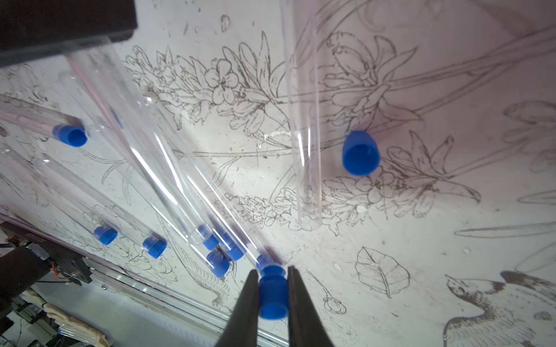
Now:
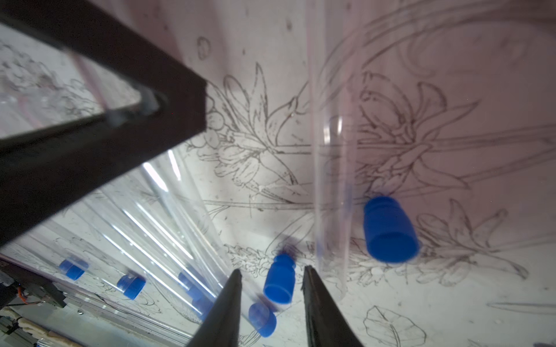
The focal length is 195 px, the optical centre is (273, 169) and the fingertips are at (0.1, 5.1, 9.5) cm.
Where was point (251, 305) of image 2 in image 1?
[257, 257]
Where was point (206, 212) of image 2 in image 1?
[221, 164]
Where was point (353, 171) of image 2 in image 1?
[335, 114]
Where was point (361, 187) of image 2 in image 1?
[342, 127]
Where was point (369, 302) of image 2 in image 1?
[357, 243]
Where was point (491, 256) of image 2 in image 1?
[449, 182]
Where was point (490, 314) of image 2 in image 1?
[458, 244]
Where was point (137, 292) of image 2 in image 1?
[158, 253]
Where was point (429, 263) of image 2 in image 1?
[402, 195]
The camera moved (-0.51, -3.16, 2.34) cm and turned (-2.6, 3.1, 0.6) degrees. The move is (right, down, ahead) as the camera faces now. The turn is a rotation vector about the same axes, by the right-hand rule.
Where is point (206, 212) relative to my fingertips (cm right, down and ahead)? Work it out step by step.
Match in image 1: (221, 164)
Lens distortion: small
With the camera's turn undone = (221, 164) rotated by (2.6, -3.1, -0.6) degrees = (209, 156)
Shift in y = 156 - 212 = -56 px
Pixels from centre = 156 - 169 = -13 px
Depth = (focal length × move down - pixels from centre × move ahead) / shift = (195 × (-3.16) - (-13) × 2.34) / (-56) = (-616.2 - (-30.42)) / (-56) = -585.78 / (-56) = 10.5 cm
Right of the camera ≈ -3.6 cm
Down from the camera ≈ 2.1 cm
From the fingertips = (right, down, depth) - fingertips = (-3.6, 2.1, 10.5) - (0.1, 5.1, 9.5) = (-3.7, -3.0, 1.0) cm
Between the fingers? no
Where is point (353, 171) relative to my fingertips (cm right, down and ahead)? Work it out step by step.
Match in image 1: (335, 114)
Lens distortion: small
With the camera's turn undone = (335, 114) rotated by (2.6, -3.1, -0.6) degrees = (324, 105)
Shift in y = 105 - 171 = -66 px
Pixels from centre = 105 - 169 = -64 px
Depth = (focal length × move down - pixels from centre × move ahead) / shift = (195 × (-3.16) - (-64) × 2.34) / (-66) = (-616.2 - (-149.76)) / (-66) = -466.44 / (-66) = 7.1 cm
Right of the camera = (x - centre x) × depth / focal length = (353 - 273) × 7.1 / 195 = 2.9 cm
Down from the camera = (y - centre y) × depth / focal length = (171 - 169) × 7.1 / 195 = 0.1 cm
From the fingertips = (right, down, depth) - fingertips = (2.9, 0.1, 7.1) - (0.1, 5.1, 9.5) = (2.8, -5.0, -2.4) cm
Between the fingers? no
